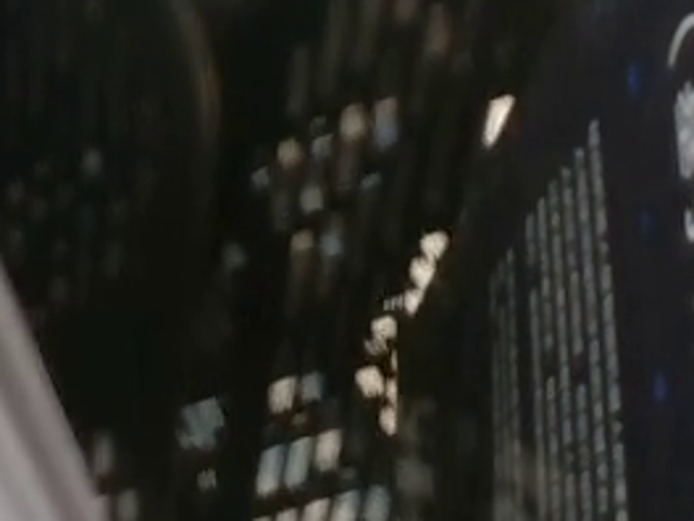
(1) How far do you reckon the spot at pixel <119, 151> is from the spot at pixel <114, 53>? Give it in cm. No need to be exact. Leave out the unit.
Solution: 2
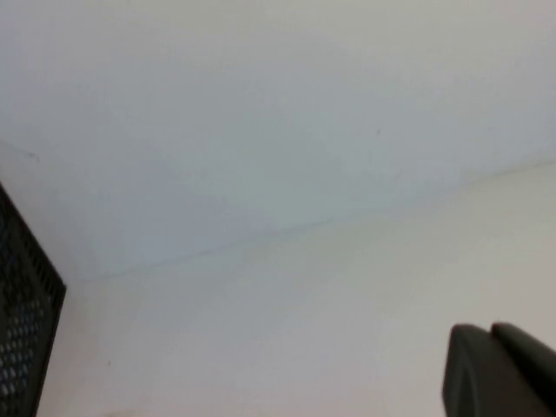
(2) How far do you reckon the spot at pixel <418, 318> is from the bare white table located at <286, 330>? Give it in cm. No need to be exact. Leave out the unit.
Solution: 14
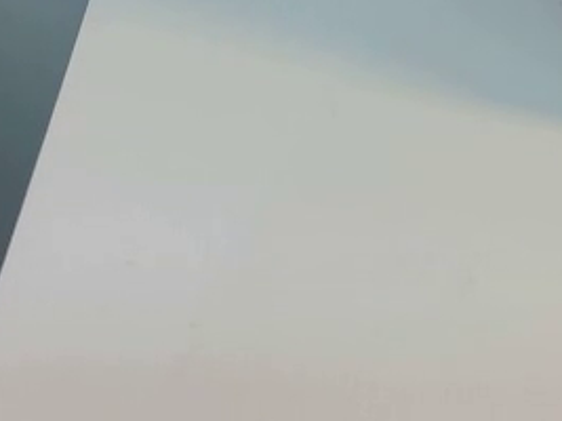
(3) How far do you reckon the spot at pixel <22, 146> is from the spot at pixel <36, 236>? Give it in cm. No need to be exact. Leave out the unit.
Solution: 38
